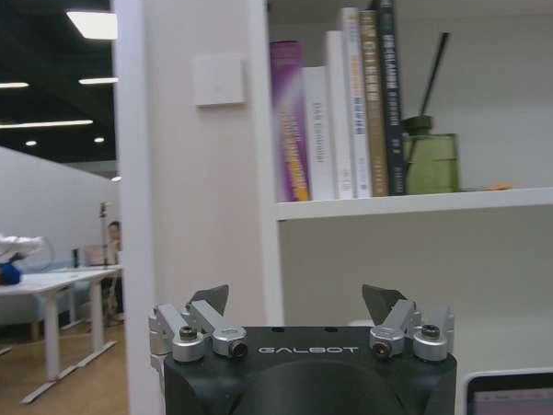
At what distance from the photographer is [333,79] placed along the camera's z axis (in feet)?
1.454

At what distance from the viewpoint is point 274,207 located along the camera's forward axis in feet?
1.250

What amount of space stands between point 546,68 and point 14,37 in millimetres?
5805

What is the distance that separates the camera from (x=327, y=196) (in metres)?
0.443

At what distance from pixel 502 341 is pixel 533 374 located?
1.478ft

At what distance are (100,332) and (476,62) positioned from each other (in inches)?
139.35

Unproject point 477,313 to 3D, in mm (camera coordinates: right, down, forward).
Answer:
(348, 184, 622)

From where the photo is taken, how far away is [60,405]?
231.8 centimetres

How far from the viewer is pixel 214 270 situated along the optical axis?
63.8 centimetres

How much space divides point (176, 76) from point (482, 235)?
61.0 cm

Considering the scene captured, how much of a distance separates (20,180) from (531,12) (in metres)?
5.355

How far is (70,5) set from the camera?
4.302 metres

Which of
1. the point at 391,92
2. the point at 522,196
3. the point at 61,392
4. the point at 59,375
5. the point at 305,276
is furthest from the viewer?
the point at 59,375

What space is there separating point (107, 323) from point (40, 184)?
2.142 metres

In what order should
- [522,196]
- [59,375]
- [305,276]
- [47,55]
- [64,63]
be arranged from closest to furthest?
[522,196] → [305,276] → [59,375] → [47,55] → [64,63]

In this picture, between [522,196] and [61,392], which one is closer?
[522,196]

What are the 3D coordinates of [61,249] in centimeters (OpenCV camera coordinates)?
(-301.7, 59.2, 505.1)

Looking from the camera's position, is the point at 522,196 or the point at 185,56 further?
the point at 185,56

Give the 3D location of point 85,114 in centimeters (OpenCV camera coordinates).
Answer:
(-337.0, -163.8, 637.0)

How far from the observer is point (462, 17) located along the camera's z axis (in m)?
0.638

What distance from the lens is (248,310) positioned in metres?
0.636

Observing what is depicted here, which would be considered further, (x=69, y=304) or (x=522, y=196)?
(x=69, y=304)

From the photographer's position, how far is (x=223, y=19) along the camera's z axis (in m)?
0.654
